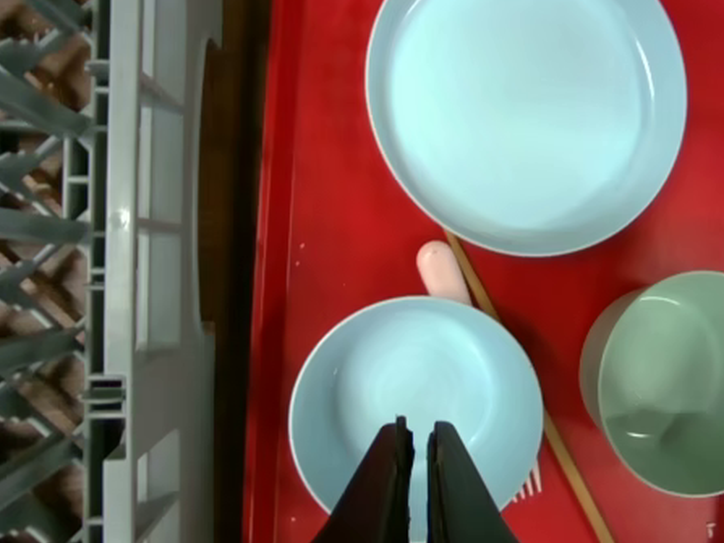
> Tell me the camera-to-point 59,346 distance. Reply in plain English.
258 millimetres from the camera.
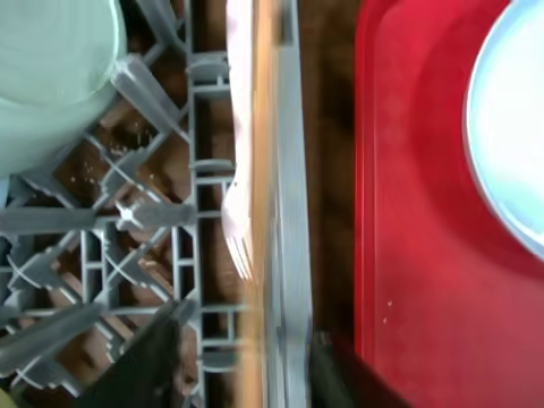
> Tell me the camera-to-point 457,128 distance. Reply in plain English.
226 millimetres from the camera.
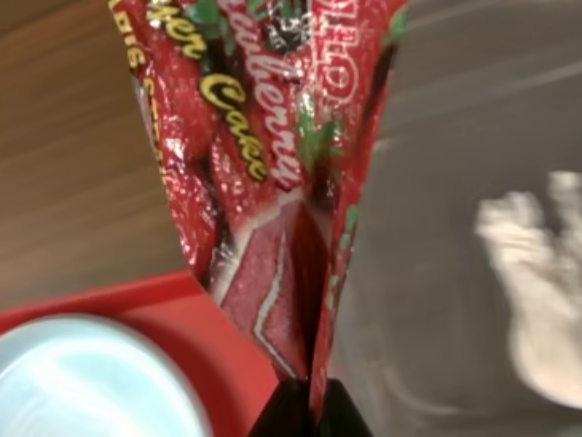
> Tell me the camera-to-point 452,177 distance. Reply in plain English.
274 millimetres from the camera.
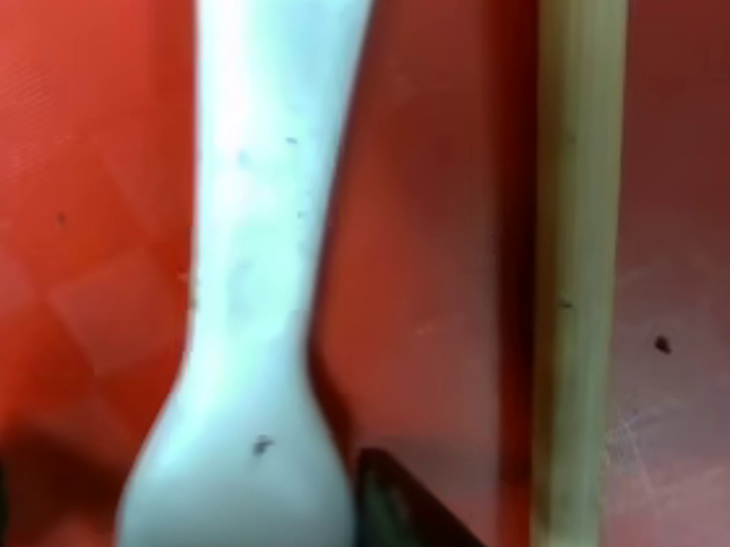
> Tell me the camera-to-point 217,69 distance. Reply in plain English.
75 millimetres from the camera.
